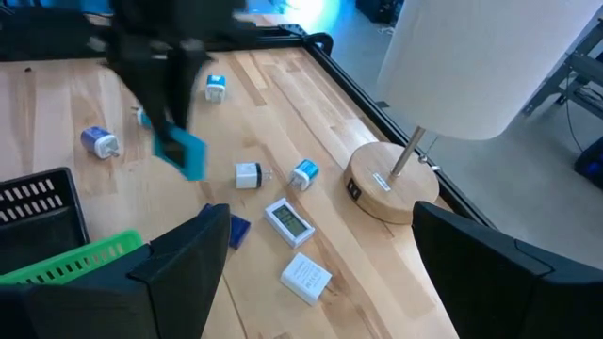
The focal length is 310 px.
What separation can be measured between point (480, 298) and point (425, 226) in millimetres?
28

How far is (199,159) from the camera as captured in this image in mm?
260

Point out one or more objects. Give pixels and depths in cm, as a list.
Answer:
- tall white cylinder [476, 56]: 26.0 cm

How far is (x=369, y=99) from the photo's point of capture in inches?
24.74

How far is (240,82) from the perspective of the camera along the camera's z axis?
0.607 m

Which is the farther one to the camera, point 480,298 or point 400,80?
point 400,80

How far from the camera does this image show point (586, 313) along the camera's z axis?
0.051m

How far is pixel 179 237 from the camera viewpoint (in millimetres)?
77

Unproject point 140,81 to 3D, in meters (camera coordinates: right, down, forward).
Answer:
(-0.121, -0.066, 0.233)

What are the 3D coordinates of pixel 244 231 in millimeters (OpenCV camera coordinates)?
(-66, 76, 370)

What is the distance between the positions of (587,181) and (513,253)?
2983mm

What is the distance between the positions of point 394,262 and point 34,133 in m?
0.519

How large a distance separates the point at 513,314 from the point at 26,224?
439 millimetres

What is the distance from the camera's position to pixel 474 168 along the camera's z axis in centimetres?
207.3

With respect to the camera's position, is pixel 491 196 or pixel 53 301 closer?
pixel 53 301

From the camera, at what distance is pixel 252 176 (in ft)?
1.358

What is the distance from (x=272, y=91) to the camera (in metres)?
0.606

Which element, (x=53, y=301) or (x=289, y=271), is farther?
(x=289, y=271)
